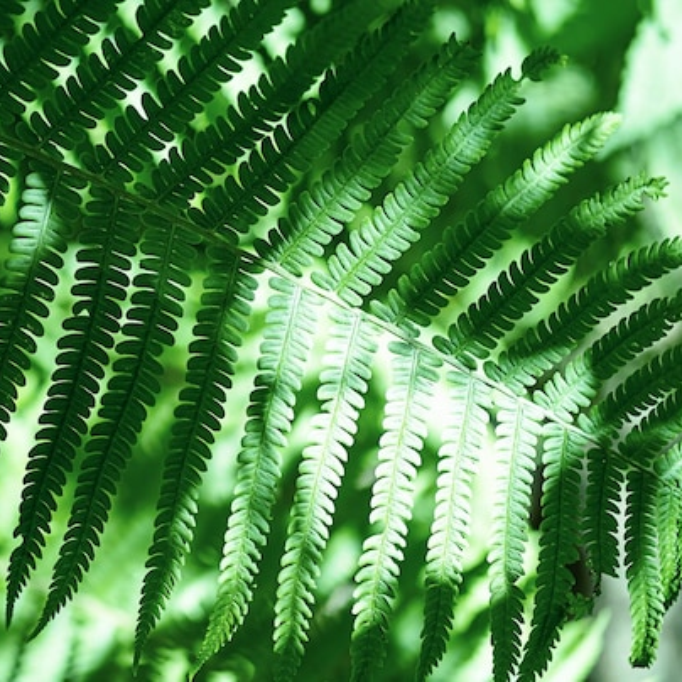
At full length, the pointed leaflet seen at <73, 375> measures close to 12cm.
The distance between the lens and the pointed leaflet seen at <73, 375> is 40cm.
